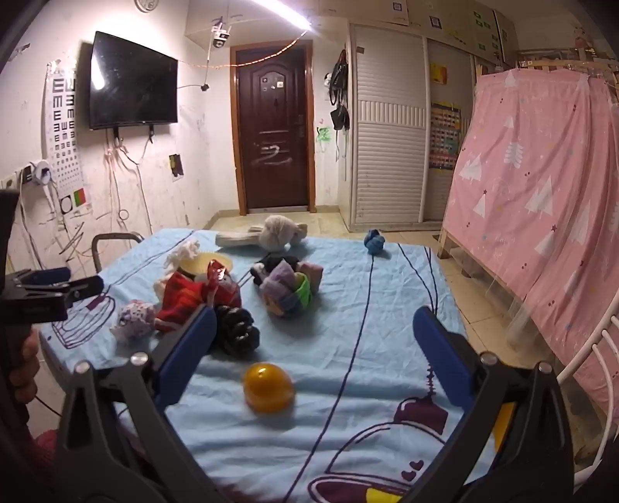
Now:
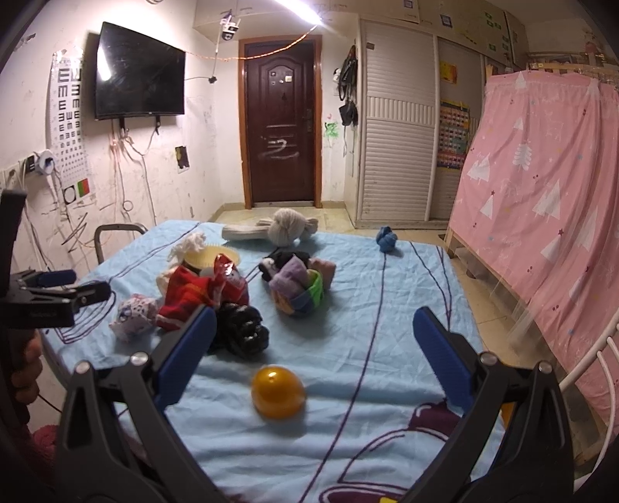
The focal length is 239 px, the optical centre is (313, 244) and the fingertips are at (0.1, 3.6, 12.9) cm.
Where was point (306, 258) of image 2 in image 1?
[295, 262]
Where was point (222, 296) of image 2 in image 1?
[215, 300]
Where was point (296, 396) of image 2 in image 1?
[285, 390]
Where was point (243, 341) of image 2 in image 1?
[234, 340]
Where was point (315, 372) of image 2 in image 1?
[303, 368]
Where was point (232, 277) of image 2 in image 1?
[225, 282]
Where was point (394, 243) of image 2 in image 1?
[382, 245]
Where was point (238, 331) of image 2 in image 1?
[230, 331]
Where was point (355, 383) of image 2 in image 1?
[341, 378]
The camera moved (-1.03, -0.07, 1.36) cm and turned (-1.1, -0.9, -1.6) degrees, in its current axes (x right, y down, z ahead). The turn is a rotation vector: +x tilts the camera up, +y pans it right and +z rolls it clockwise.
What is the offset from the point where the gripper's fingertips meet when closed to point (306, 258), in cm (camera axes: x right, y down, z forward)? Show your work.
In image 1: (295, 262)
Lens distortion: small
Corrected for the turn = (295, 262) rotated by (1.1, 0.9, 1.6) degrees = (298, 257)
Parallax in x = 298 - 306 = -8 px, too small to triangulate
Depth by eye ≈ 26.5 cm
Right of the camera = (x - centre x) · depth / focal length = (306 - 313) · 26.5 / 239 = -0.8 cm
Down from the camera = (y - centre y) · depth / focal length = (258 - 244) · 26.5 / 239 = 1.6 cm
Offset = (right, down, depth) - fingertips = (-0.8, 1.6, 26.5) - (0.1, 3.6, 12.9) = (-0.9, -2.0, 13.6) cm
Would closing now pinch that exact spot? no
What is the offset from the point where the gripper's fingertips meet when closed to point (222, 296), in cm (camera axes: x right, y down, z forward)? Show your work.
In image 1: (215, 300)
Lens distortion: small
Corrected for the turn = (215, 300) rotated by (1.1, 0.9, 1.6) degrees = (218, 292)
Parallax in x = 218 - 222 = -4 px, too small to triangulate
Depth by eye ≈ 20.7 cm
Right of the camera ≈ -8.4 cm
Down from the camera ≈ 4.9 cm
Offset = (right, down, depth) - fingertips = (-8.4, 4.9, 20.7) - (0.1, 3.6, 12.9) = (-8.5, 1.3, 7.8) cm
Would closing now pinch that exact spot? no
